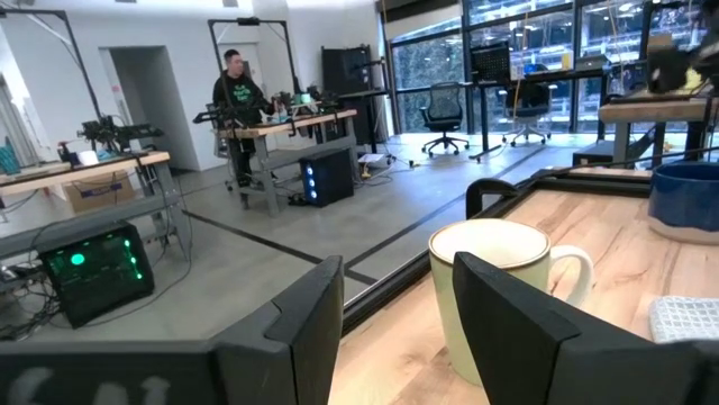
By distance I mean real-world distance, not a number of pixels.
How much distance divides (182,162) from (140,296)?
135.45 inches

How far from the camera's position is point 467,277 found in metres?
0.09

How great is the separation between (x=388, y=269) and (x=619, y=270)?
177.9 centimetres

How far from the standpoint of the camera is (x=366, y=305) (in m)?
0.42

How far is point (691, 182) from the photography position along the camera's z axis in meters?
0.46

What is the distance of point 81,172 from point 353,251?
163.9 cm

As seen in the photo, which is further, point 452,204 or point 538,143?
point 538,143

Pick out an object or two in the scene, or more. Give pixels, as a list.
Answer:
- cream mug (452, 306)

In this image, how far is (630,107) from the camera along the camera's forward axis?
5.673 feet

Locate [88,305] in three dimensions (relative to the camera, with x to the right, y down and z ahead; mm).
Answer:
(-1554, 562, 2032)

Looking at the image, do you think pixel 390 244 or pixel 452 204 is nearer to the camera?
pixel 390 244

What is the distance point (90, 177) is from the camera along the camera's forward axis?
2.01m

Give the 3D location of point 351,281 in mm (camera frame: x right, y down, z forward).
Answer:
(-70, 436, 2094)

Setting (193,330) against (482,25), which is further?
(482,25)

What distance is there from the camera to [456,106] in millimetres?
4737

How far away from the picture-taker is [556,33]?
4129mm

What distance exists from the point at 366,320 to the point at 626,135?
2.06m

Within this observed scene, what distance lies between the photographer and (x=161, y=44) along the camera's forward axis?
463.4cm
